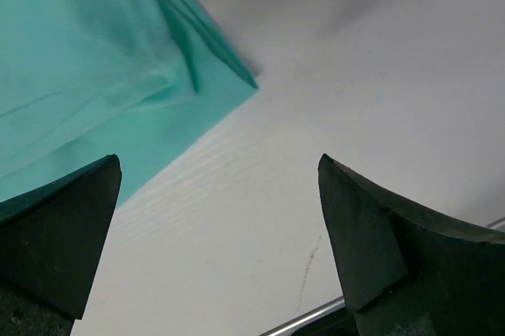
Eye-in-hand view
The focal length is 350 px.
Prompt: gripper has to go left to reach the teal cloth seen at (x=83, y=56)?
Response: Yes.

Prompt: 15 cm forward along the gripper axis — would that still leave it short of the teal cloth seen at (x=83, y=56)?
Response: No.

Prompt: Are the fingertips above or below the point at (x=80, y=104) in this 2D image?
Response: Below.

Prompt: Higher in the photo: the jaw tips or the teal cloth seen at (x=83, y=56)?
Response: The teal cloth seen at (x=83, y=56).

